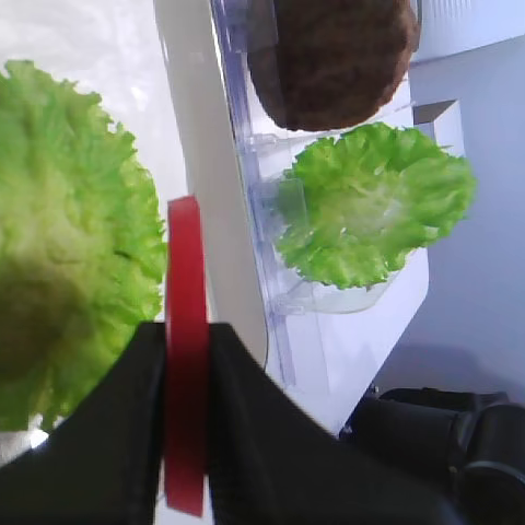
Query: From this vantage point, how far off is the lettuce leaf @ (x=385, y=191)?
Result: 0.309 meters
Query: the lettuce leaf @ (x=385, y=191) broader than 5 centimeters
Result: Yes
